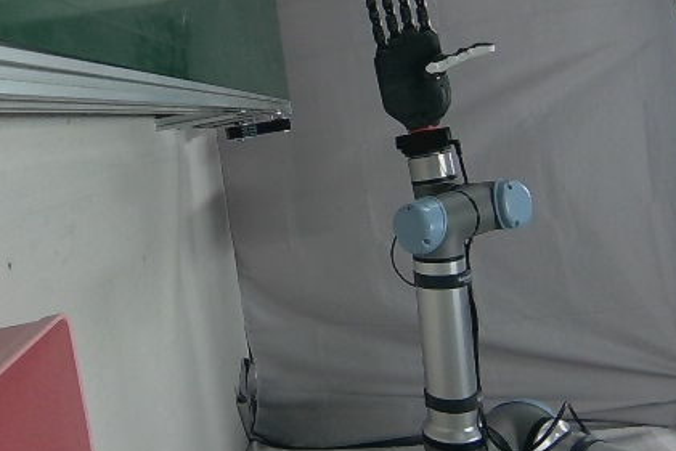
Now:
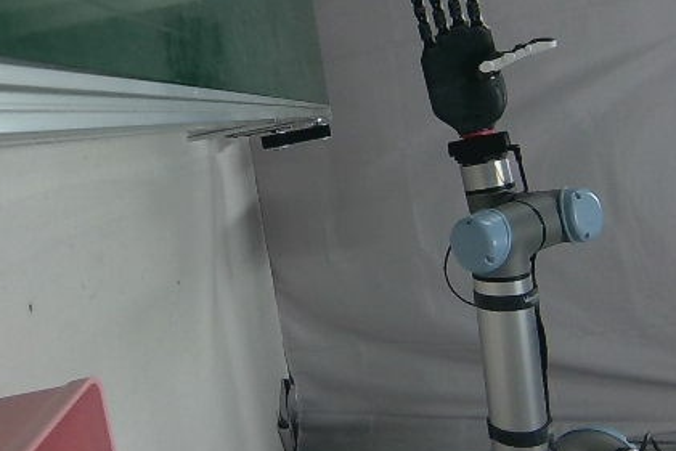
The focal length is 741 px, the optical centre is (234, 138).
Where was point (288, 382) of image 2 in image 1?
[248, 361]
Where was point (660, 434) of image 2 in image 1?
[591, 412]
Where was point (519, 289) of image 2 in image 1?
[454, 270]
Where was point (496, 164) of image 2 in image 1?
[440, 157]
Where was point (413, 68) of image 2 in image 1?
[369, 68]
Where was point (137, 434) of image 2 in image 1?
[102, 387]
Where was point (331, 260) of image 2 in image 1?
[291, 247]
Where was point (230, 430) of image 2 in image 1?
[189, 397]
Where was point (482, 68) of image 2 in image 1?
[428, 69]
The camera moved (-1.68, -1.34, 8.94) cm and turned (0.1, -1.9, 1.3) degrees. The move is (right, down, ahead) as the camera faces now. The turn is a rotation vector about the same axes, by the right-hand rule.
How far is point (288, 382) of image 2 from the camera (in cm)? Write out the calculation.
Match in image 1: (248, 361)
Lens distortion: small
With the camera's turn undone = (248, 361) rotated by (-0.1, 1.9, -1.3) degrees = (278, 362)
Parallax in y = 362 - 382 = -20 px
Pixels from centre = 362 - 138 = 224 px
Depth = (focal length * move down - pixels from centre * move ahead) / parallax = (741 * (-1.34) - 224 * 8.94) / (-20) = (-992.94 - 2002.56) / (-20) = -2995.5 / (-20) = 149.8 cm
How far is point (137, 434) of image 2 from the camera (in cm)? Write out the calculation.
Match in image 1: (102, 387)
Lens distortion: small
With the camera's turn undone = (102, 387) rotated by (-0.1, 1.9, -1.3) degrees = (133, 390)
Parallax in y = 390 - 434 = -44 px
Pixels from centre = 390 - 138 = 252 px
Depth = (focal length * move down - pixels from centre * move ahead) / parallax = (741 * (-1.34) - 252 * 8.94) / (-44) = (-992.94 - 2252.88) / (-44) = -3245.82 / (-44) = 73.8 cm
